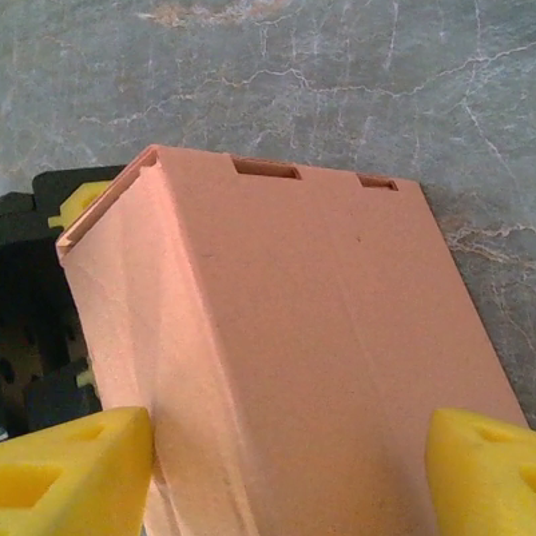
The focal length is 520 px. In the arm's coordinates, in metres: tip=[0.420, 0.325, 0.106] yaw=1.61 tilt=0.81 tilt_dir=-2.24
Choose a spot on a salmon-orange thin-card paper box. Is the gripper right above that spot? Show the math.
Salmon-orange thin-card paper box: at (282, 309)
Going straight down, the gripper lands at: (292, 431)
Error right in the picture ≈ -0.003 m
Error up in the picture ≈ 0.021 m
Picture right, in the arm's axes = (cos(yaw), sin(yaw)) = (cos(1.61), sin(1.61)) = (-0.039, 0.999)
Picture up, in the arm's axes = (-sin(yaw), cos(yaw)) = (-0.999, -0.039)
Move = error right · picture right + error up · picture up = -0.003 · (-0.039, 0.999) + 0.021 · (-0.999, -0.039) = (-0.021, -0.004) m
New position = tip + move = (0.420, 0.325) + (-0.021, -0.004) = (0.399, 0.321) m
Length of the move = √((-0.021)² + (-0.004)²) = 0.021 m
Lined up (within 0.02 m)? 0.021 ≥ 0.02, so no
